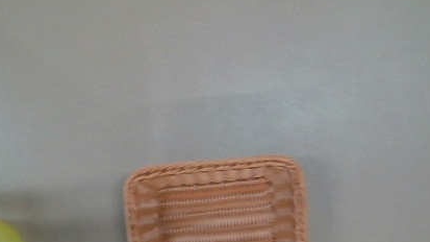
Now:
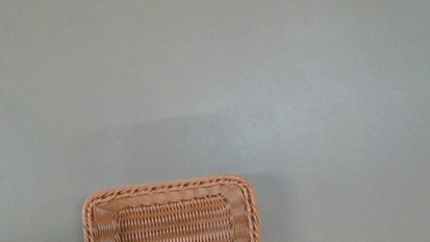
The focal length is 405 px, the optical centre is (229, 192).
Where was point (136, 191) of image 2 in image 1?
[182, 169]
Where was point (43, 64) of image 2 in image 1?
[87, 34]
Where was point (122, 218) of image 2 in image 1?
[163, 197]
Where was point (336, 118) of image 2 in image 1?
[386, 103]
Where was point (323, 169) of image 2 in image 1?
[369, 155]
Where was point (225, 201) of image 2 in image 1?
[269, 184]
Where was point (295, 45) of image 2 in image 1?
[347, 26]
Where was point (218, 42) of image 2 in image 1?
[268, 19]
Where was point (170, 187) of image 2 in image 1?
[216, 166]
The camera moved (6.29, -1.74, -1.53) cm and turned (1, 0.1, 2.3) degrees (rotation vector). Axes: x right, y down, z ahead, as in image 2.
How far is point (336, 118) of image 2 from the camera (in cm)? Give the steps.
Match in image 1: (386, 103)
Lens distortion: small
With the camera's turn undone = (386, 103) rotated by (-1, -0.1, -2.3) degrees = (381, 104)
Parallax in x = 381 − 336 = 45 px
Pixels from centre = 381 − 229 = 152 px
Depth = (focal length × move right − pixels from centre × move ahead) / parallax = (405 × 6.29 − 152 × (-1.53)) / 45 = (2547.45 − (-232.56)) / 45 = 2780.01 / 45 = 61.8 cm
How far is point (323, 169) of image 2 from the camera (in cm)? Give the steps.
Match in image 1: (369, 155)
Lens distortion: small
With the camera's turn undone = (369, 155) rotated by (-1, -0.1, -2.3) degrees = (367, 157)
Parallax in x = 367 − 323 = 44 px
Pixels from centre = 367 − 229 = 138 px
Depth = (focal length × move right − pixels from centre × move ahead) / parallax = (405 × 6.29 − 138 × (-1.53)) / 44 = (2547.45 − (-211.14)) / 44 = 2758.59 / 44 = 62.7 cm
